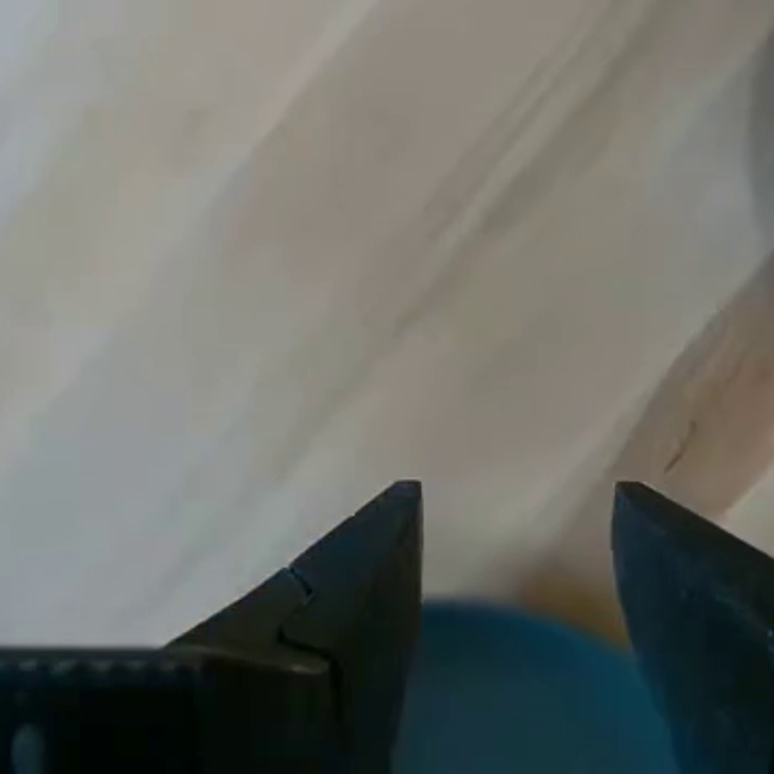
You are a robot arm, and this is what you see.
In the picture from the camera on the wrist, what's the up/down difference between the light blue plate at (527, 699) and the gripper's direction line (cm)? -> 10.6 cm down.
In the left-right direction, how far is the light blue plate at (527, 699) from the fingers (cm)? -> 1.0 cm right.
